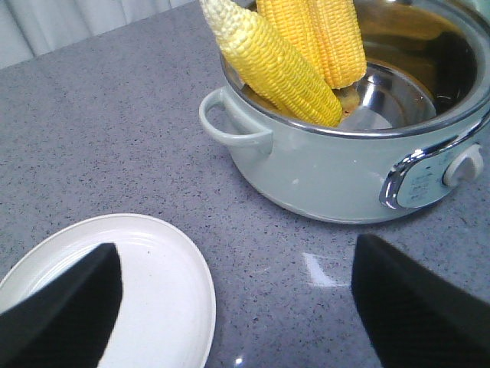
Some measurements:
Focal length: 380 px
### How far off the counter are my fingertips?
22.0 cm

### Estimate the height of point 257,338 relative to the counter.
0.0 cm

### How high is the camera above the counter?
33.2 cm

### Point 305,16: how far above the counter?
13.9 cm

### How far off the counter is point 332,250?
0.0 cm

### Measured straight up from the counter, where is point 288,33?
13.2 cm

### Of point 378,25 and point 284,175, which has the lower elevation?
Point 284,175

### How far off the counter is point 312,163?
10.2 cm

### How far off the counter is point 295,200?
5.0 cm

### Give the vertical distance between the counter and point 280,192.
5.1 cm

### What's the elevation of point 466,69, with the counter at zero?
11.5 cm

